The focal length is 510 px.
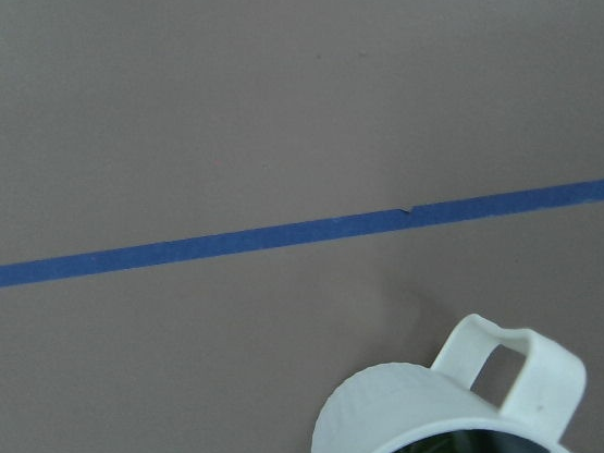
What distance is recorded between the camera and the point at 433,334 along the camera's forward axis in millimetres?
234

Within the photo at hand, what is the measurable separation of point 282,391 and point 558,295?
0.442 feet

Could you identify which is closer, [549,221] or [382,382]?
[382,382]

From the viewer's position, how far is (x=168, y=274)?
0.234m

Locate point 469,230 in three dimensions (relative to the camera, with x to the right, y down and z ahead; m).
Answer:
(0.078, 0.002, 0.237)

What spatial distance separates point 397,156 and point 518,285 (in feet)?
0.269

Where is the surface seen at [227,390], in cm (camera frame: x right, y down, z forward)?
(-3.4, 7.5, 23.1)

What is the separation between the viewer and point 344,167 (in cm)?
23.9

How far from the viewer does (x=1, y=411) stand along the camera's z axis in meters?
0.229

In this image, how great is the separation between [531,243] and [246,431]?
0.157m

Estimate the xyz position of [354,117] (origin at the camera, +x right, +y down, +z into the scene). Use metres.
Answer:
(0.025, -0.052, 0.240)

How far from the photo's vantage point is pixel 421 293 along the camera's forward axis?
23.5 centimetres

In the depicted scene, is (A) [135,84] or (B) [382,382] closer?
(B) [382,382]

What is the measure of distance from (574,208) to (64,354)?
245mm

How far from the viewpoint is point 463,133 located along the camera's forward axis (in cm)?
24.0

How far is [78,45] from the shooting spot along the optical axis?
0.241 m

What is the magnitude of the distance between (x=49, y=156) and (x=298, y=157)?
4.62 inches

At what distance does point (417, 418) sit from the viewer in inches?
6.83

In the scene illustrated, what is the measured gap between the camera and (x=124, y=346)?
0.232 m

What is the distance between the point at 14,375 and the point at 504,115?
25.7 cm

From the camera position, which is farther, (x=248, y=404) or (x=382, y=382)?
(x=248, y=404)
